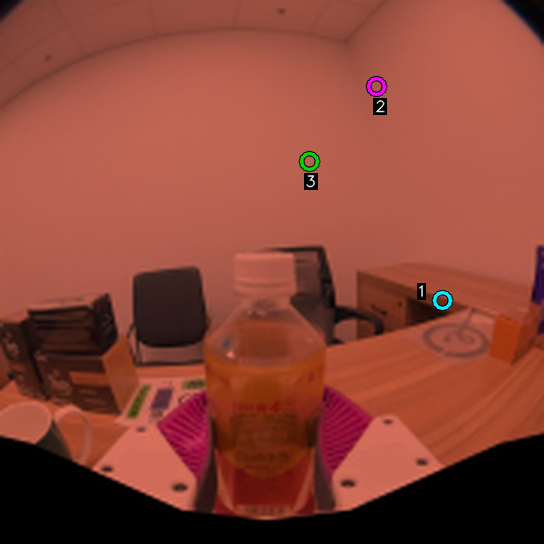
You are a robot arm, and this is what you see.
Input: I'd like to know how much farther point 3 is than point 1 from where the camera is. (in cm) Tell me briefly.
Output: Roughly 84.2 centimeters farther from the camera.
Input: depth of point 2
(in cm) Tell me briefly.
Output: Its depth is about 143.8 centimeters.
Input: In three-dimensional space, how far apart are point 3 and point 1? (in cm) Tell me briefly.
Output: About 119.9 centimeters.
